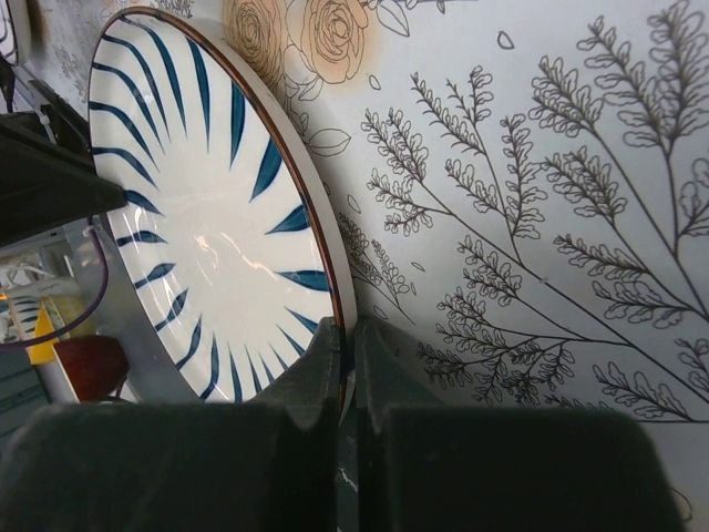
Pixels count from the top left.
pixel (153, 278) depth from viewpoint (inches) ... 10.5
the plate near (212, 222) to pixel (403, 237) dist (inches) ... 4.3
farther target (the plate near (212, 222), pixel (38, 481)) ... plate near (212, 222)
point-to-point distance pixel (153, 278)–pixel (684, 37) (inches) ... 10.6
